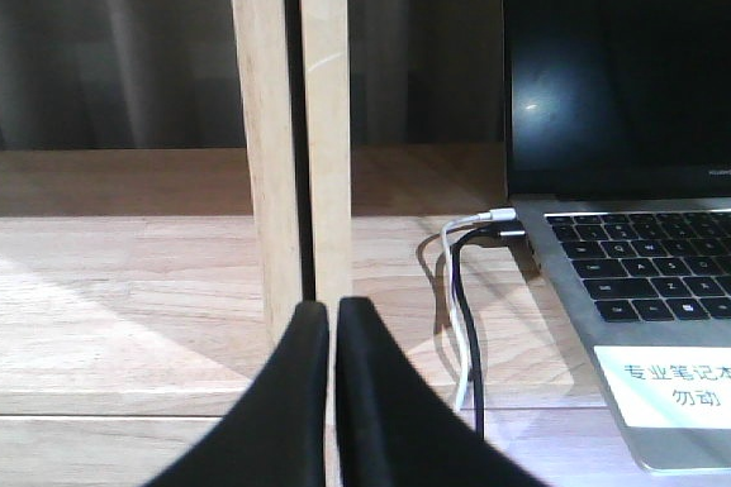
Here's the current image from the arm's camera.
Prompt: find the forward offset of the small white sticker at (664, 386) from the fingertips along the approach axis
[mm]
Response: 144

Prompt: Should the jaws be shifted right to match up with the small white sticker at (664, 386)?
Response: yes

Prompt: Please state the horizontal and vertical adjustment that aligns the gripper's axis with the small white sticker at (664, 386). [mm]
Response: right 161 / down 129

